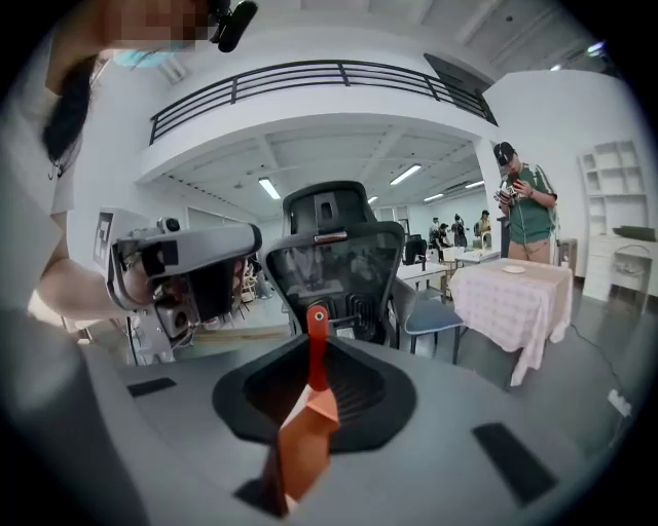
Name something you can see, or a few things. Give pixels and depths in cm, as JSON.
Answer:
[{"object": "slim red utility knife", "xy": [315, 349], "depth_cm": 9.9}]

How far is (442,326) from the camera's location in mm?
681

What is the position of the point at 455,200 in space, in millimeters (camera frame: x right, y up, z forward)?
(4000, 1874, 3730)

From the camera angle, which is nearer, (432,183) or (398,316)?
(398,316)

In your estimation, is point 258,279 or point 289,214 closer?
point 289,214

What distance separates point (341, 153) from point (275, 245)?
8.990ft

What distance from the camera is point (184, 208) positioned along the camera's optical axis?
225.7cm

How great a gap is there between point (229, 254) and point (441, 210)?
5.495m

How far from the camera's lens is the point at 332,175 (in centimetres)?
322.1

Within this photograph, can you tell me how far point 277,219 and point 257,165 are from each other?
1.876 metres

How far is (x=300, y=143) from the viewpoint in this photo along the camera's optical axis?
198.9 centimetres

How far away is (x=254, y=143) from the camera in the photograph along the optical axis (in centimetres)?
175.2

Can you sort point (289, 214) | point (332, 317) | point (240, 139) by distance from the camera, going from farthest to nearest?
point (240, 139)
point (332, 317)
point (289, 214)

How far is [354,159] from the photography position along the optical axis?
2564 millimetres

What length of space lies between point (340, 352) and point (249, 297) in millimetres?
4378

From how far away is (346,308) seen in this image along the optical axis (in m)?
0.613

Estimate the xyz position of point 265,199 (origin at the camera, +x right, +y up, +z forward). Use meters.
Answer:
(-1.572, 1.650, 3.800)

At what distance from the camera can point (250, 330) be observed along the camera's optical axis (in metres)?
2.199
